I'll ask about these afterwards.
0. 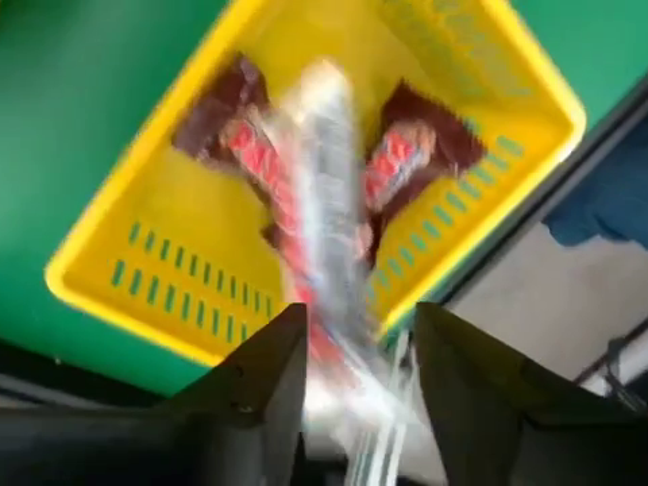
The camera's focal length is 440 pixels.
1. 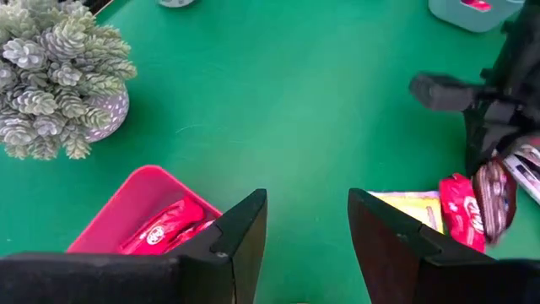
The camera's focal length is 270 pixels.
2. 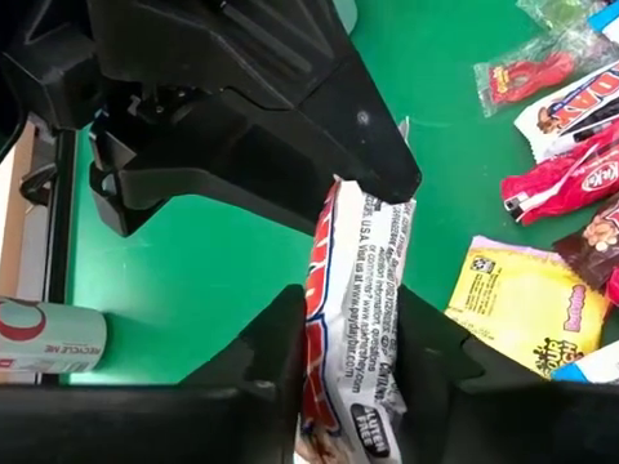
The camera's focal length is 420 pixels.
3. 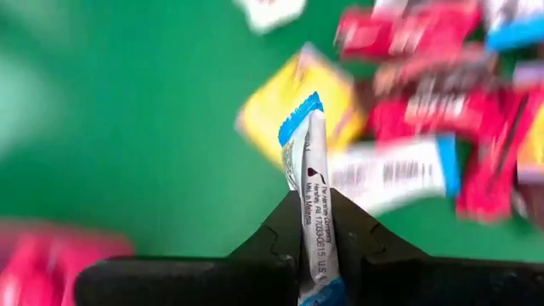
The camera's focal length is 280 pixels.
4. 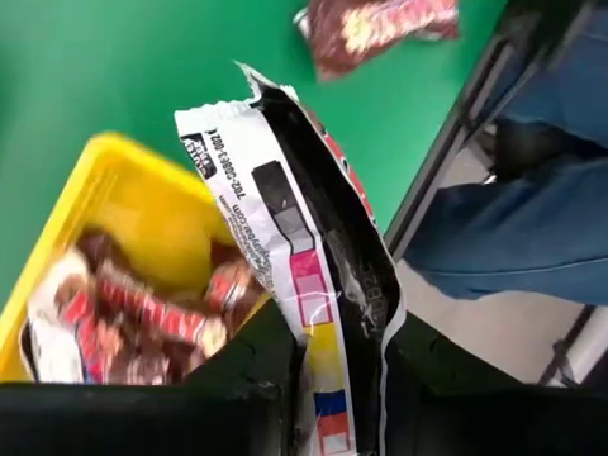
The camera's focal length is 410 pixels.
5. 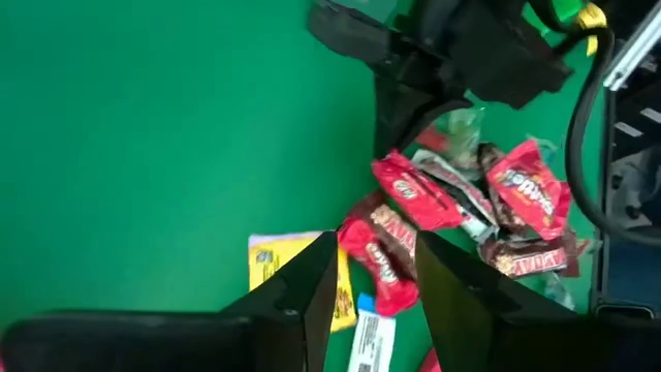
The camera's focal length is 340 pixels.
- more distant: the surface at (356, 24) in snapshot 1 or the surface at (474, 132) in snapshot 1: The surface at (356, 24) in snapshot 1
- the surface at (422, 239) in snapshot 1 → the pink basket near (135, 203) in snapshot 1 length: 24 cm
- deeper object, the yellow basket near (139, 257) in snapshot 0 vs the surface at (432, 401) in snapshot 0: The yellow basket near (139, 257) in snapshot 0
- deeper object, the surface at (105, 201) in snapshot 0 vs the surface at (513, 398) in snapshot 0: The surface at (105, 201) in snapshot 0
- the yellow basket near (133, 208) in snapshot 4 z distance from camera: 19 cm
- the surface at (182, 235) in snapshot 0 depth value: 19 cm
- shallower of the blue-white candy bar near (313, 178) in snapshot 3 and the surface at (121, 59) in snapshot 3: The blue-white candy bar near (313, 178) in snapshot 3
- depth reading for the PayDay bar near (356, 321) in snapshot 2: 9 cm
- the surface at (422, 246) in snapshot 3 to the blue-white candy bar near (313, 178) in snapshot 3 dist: 13 cm
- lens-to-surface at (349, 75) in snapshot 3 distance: 20 cm
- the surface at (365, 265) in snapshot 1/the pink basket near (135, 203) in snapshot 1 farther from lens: The pink basket near (135, 203) in snapshot 1
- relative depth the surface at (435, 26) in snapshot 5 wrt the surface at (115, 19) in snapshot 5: -9 cm
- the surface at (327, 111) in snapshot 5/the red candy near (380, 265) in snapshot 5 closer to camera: The red candy near (380, 265) in snapshot 5
